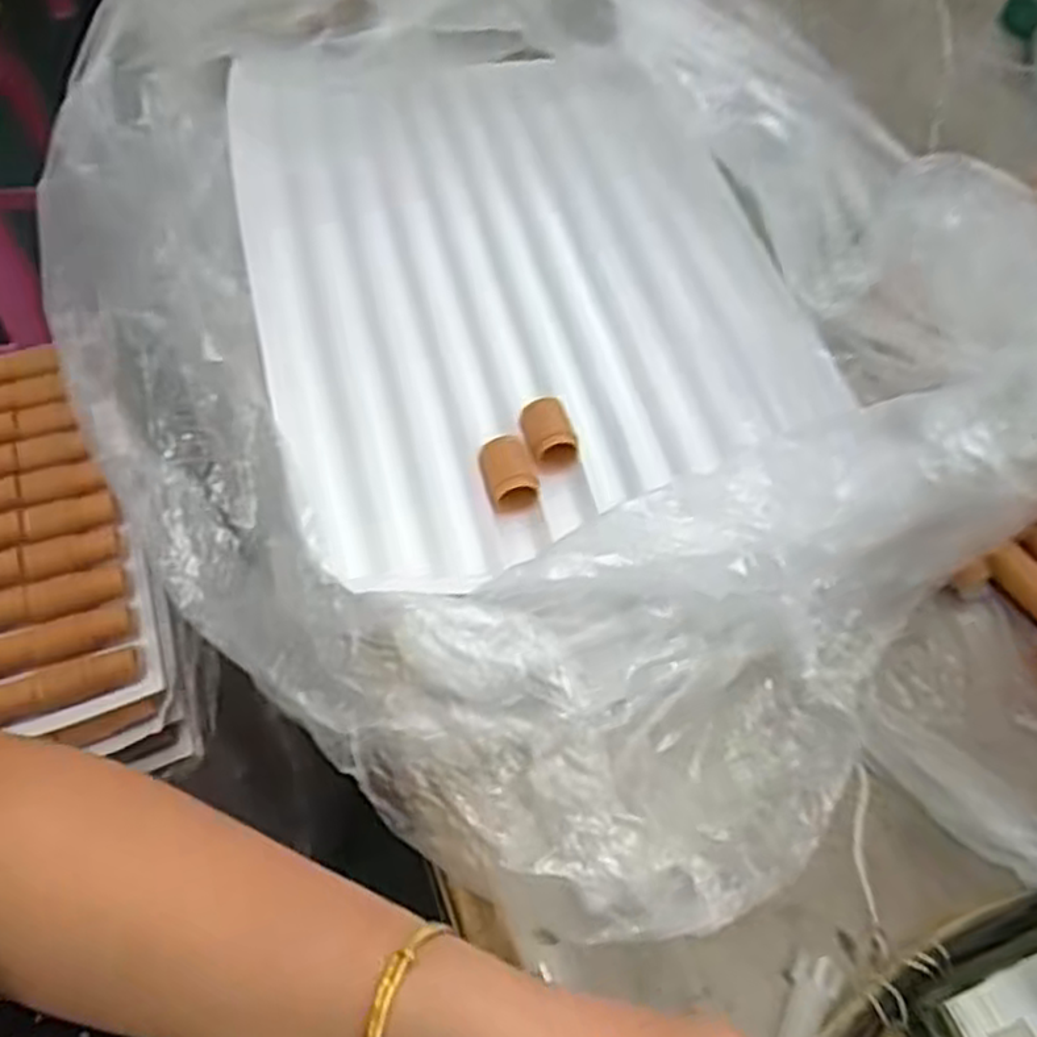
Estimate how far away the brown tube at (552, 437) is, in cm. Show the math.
Edge pixels: (536, 399), (565, 467)
Real size ≈ 4.1 cm
Apparent size = sqrt((565 - 536)^2 + (467 - 399)^2) = 74 px
Focal length ≈ 900 px
Depth = focal length * real size / apparent size = 900 * 4.1 / 74 = 49.9 cm
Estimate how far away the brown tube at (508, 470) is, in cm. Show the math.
Edge pixels: (508, 435), (508, 514)
Real size ≈ 4.2 cm
Apparent size = 514 - 435 = 79 px
Depth = focal length * real size / apparent size = 900 * 4.2 / 79 = 47.8 cm
